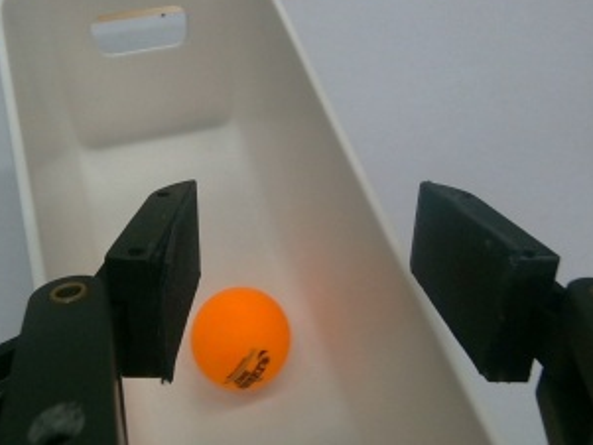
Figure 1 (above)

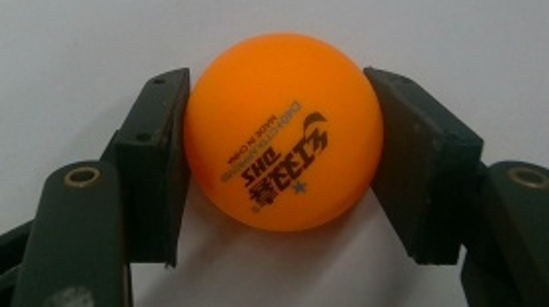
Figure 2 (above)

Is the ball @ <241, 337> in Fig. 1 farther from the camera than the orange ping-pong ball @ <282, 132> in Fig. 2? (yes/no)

Yes.

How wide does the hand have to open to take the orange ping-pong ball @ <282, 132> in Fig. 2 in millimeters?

~32 mm.

